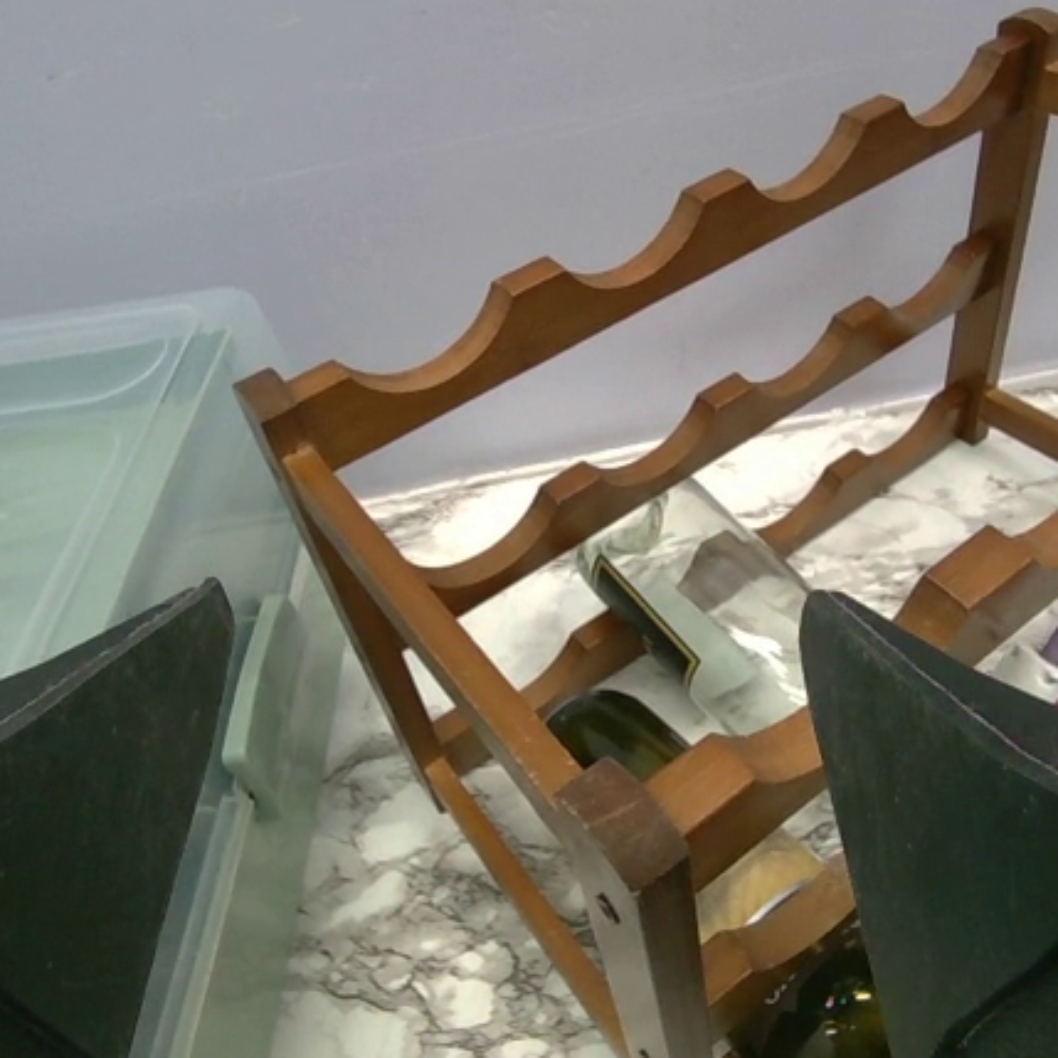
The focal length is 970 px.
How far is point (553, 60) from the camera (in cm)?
51.9
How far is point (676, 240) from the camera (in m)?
0.409
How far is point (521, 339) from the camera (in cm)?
38.5
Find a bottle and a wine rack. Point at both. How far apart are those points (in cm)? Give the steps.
Bottle: pixel (706, 590), depth ≈ 48.8 cm
Wine rack: pixel (644, 842), depth ≈ 19.5 cm
Gap across the image ≈ 6.1 cm
Depth gap = 48.8 - 19.5 = 29.3 cm
Distance = √(gap across the image² + depth gap²) = √(6.1² + 29.3²) = 29.9 cm
